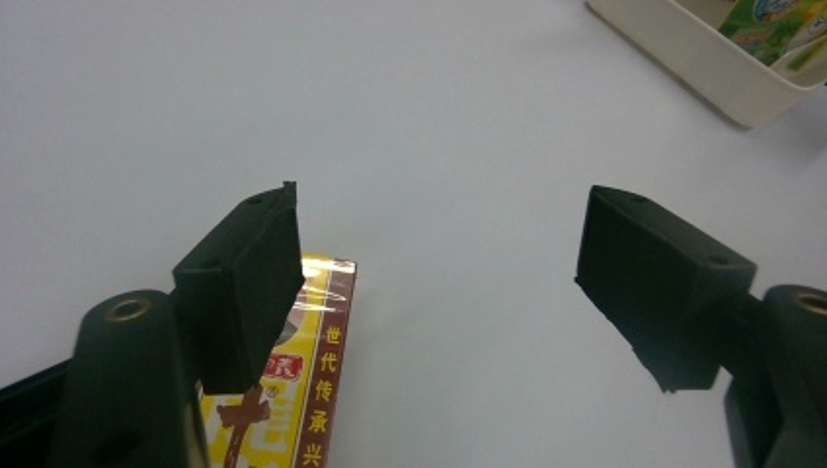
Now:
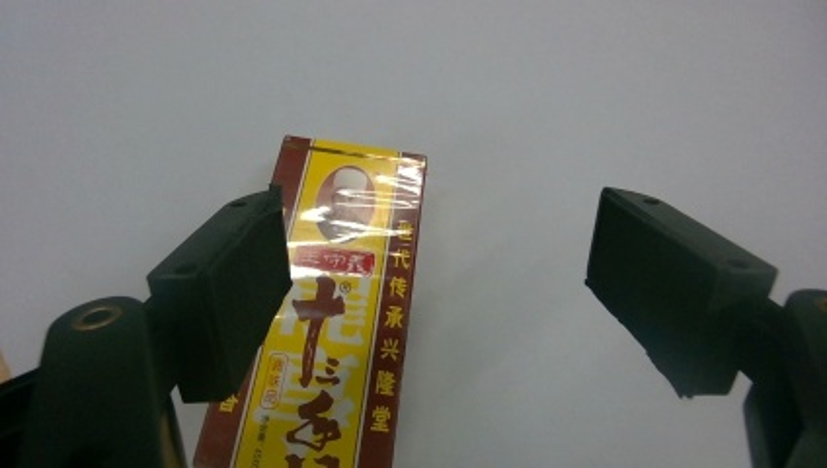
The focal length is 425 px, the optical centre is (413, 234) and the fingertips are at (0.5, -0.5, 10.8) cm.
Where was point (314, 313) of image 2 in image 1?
[238, 419]
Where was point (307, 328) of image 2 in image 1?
[230, 435]
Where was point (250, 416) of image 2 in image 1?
out of view
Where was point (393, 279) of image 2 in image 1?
[319, 383]
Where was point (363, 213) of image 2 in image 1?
[294, 317]
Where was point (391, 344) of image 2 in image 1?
[313, 449]
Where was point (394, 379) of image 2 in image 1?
out of view
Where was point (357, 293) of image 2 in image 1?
[283, 398]
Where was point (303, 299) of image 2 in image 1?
[228, 404]
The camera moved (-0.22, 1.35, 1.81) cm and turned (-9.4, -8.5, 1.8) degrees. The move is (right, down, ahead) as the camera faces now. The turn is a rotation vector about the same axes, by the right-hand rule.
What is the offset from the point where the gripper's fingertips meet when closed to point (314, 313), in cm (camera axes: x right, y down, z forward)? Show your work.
Same point in image 1: (238, 419)
Lens distortion: small, but the point shifts too little to triangulate reliably
Depth: about 14.1 cm
Right of the camera = (x - centre x) * depth / focal length = (314 - 413) * 14.1 / 425 = -3.3 cm
Down from the camera = (y - centre y) * depth / focal length = (313 - 234) * 14.1 / 425 = 2.6 cm
Offset = (right, down, depth) - fingertips = (-3.3, 2.6, 14.1) - (0.5, -0.5, 10.8) = (-3.8, 3.1, 3.3) cm
Between the fingers? no
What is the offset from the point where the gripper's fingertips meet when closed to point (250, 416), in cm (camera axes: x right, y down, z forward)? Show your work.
Same point in image 1: out of view, so can't triangulate
Depth: about 12.6 cm
Right of the camera = (x - centre x) * depth / focal length = (250 - 413) * 12.6 / 425 = -4.8 cm
Down from the camera = (y - centre y) * depth / focal length = (416 - 234) * 12.6 / 425 = 5.4 cm
Offset = (right, down, depth) - fingertips = (-4.8, 5.4, 12.6) - (0.5, -0.5, 10.8) = (-5.3, 5.9, 1.8) cm
Between the fingers? no
